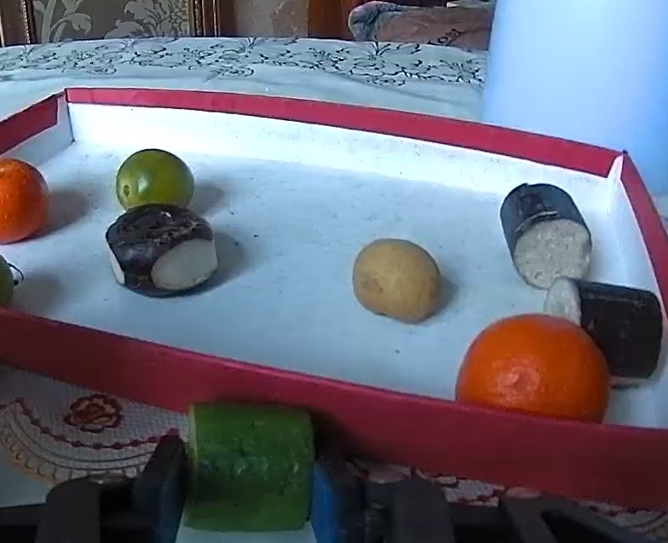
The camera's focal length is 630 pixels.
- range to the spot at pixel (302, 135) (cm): 32.1
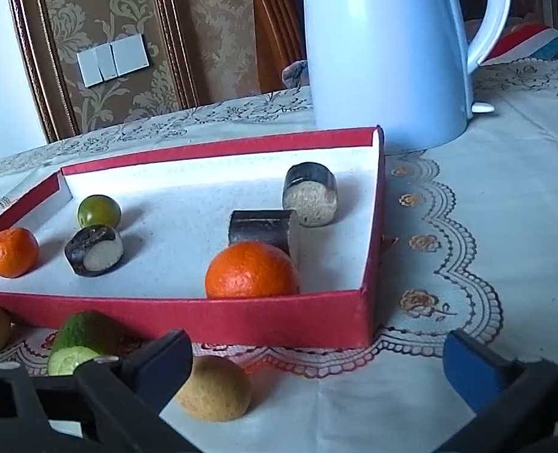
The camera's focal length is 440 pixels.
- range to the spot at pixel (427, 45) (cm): 33.7
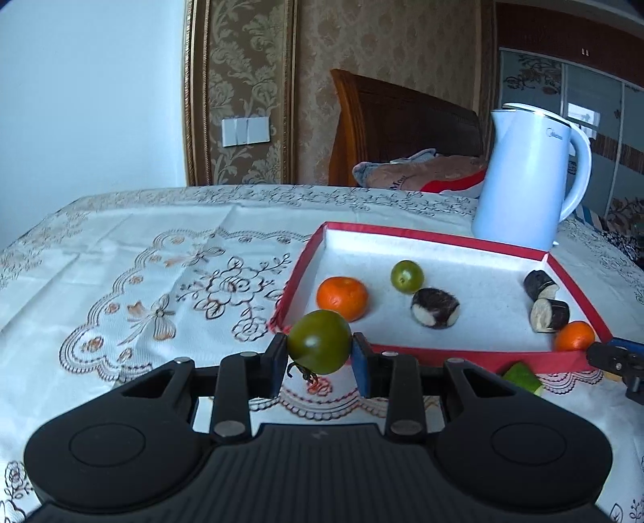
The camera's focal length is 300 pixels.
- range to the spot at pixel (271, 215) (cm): 46.4
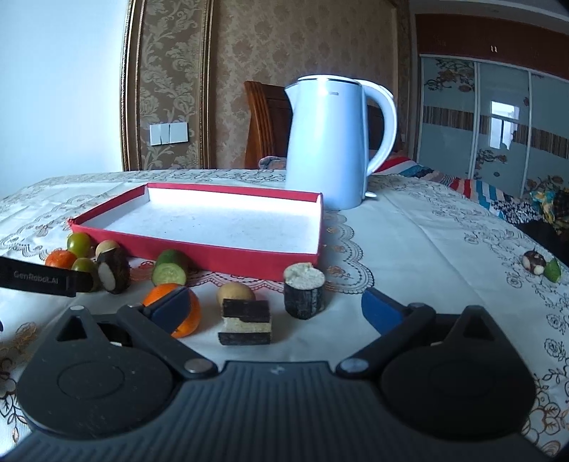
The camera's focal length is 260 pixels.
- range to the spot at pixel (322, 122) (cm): 41.0
